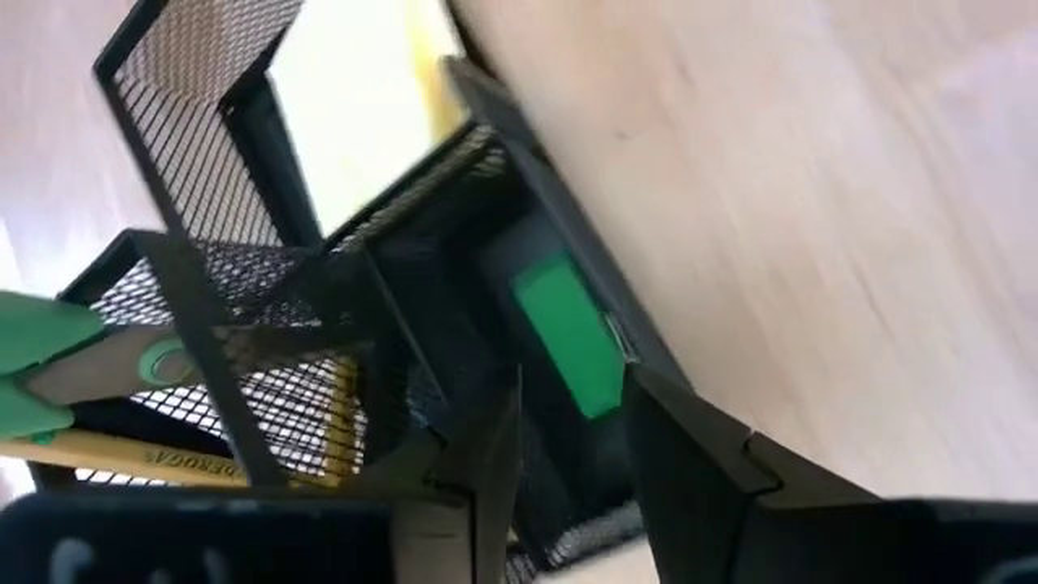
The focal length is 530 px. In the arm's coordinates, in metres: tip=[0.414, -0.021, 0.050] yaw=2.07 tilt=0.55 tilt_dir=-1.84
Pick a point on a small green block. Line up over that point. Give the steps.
Small green block: at (568, 339)
Spot straight below the gripper: (629, 366)
Gap right in the image ≈ -0.015 m
Gap up in the image ≈ 0.007 m
Image right, in the arm's axes = (cos(yaw), sin(yaw)) = (cos(2.07), sin(2.07)) = (-0.479, 0.878)
Image up, in the arm's axes = (-sin(yaw), cos(yaw)) = (-0.878, -0.479)
Move = gap right × image right + gap up × image up = -0.015 × (-0.479, 0.878) + 0.007 × (-0.878, -0.479) = (0.001, -0.017) m
Target = tip + move = (0.414, -0.021) + (0.001, -0.017) = (0.415, -0.038) m
Distance to move = √(0.001² + (-0.017)²) = 0.017 m
Lined up already (within 0.02 m)? 0.017 < 0.02, so yes
